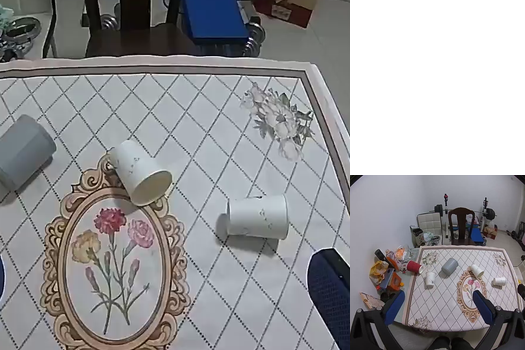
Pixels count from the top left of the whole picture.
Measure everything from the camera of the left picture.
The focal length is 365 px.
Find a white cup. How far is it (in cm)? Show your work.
Position in the image: (141, 172)
Edges: (125, 141), (158, 199)
Span in pixels = sqrt((158 - 125)^2 + (199 - 141)^2) = 67 px
Real span: about 10.6 cm
Distance from the camera = focal length * real span / span in pixels = 365 * 10.6 / 67 = 57.7 cm
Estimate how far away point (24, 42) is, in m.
1.255
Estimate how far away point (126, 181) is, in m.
0.544
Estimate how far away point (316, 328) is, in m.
0.458
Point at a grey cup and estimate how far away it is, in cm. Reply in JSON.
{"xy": [20, 152], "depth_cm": 54.1}
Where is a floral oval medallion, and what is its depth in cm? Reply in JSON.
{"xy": [116, 278], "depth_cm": 50.2}
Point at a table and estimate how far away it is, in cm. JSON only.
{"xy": [277, 337], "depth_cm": 45.4}
